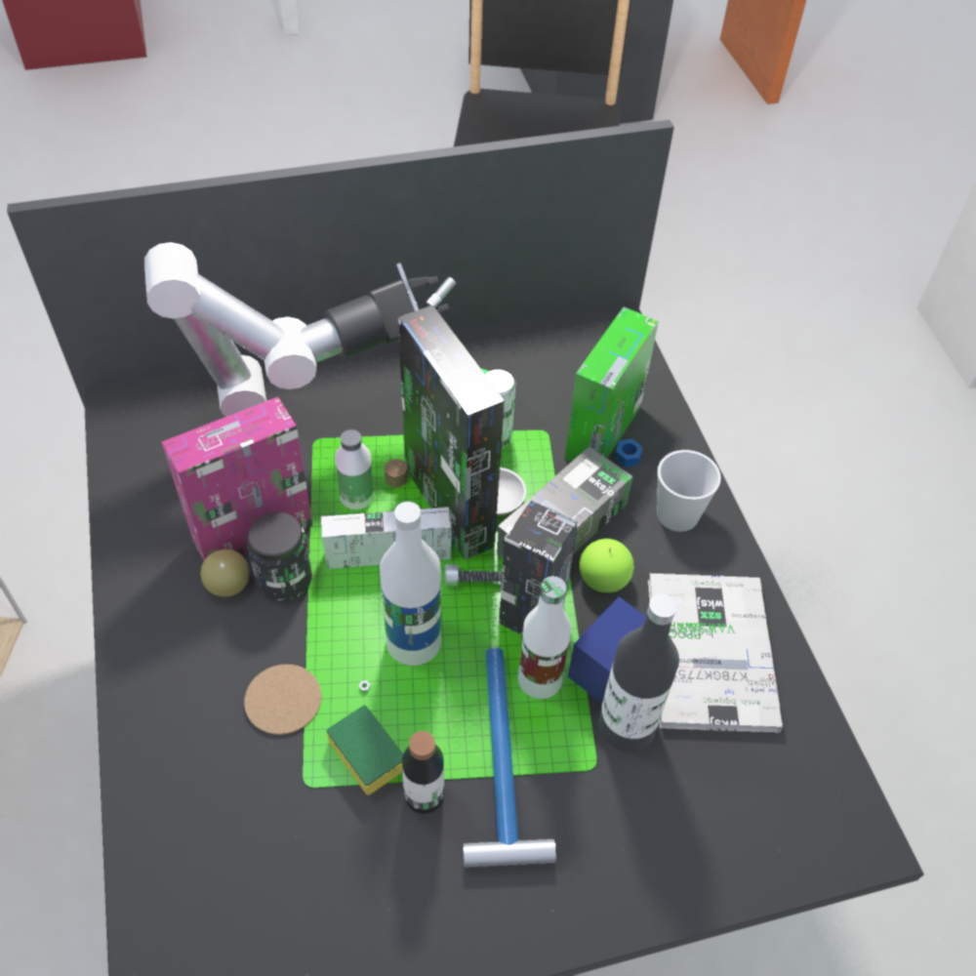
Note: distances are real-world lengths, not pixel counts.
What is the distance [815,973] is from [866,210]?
7.876 feet

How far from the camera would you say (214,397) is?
1763 mm

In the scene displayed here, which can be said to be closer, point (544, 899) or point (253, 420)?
point (544, 899)

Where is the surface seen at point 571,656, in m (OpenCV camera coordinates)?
(0.111, 0.223, 1.418)

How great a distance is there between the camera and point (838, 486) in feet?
9.039

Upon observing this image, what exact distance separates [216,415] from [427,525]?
45.6cm

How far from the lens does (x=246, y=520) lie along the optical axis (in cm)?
151.5

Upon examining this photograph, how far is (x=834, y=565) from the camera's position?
2602 millimetres

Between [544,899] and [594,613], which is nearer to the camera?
[544,899]

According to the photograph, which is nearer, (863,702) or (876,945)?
(876,945)

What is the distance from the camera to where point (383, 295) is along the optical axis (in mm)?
1521

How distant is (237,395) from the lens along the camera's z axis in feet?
5.163

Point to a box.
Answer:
(533, 560)

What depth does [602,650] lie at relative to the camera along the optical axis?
4.552 ft

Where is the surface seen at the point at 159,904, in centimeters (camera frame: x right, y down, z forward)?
(-38.8, 49.2, 126.5)

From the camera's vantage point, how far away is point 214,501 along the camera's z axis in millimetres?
1449

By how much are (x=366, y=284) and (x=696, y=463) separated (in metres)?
0.608

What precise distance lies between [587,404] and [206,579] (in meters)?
0.602
